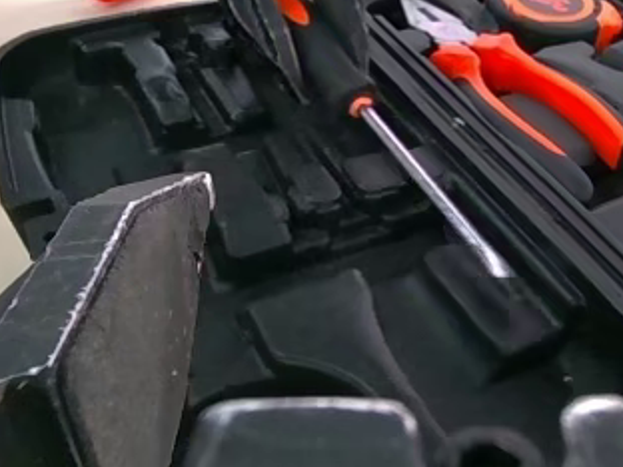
the surface at 4,0 compared to the screwdriver near 446,206, nearer:
screwdriver near 446,206
spatial distance the screwdriver near 446,206 to the surface at 230,162 (cm):
7
greater camera distance (the surface at 230,162, the surface at 266,88):
surface at 266,88
point-to-point distance the surface at 300,220–the surface at 486,368 (cm):
7
